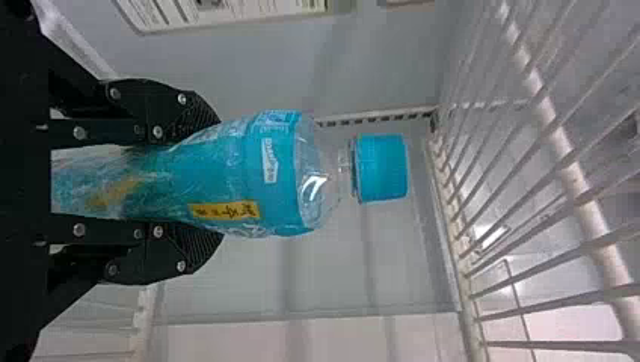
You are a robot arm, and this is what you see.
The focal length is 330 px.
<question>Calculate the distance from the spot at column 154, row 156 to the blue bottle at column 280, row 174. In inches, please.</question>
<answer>I'd say 2.3 inches.</answer>
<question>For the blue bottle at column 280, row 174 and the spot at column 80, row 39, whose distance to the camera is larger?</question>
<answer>That would be the spot at column 80, row 39.</answer>
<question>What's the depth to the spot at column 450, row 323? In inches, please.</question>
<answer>Close to 10.7 inches.</answer>
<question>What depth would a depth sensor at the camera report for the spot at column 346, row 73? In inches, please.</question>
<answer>Maybe 11.3 inches.</answer>
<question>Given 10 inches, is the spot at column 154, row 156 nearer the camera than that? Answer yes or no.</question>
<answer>Yes</answer>
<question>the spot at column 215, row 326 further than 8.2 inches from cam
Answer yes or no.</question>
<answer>Yes</answer>
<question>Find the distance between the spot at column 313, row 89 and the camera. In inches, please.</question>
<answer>11.9 inches.</answer>
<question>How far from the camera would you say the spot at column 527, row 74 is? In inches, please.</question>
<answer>It's roughly 6.3 inches from the lens.</answer>
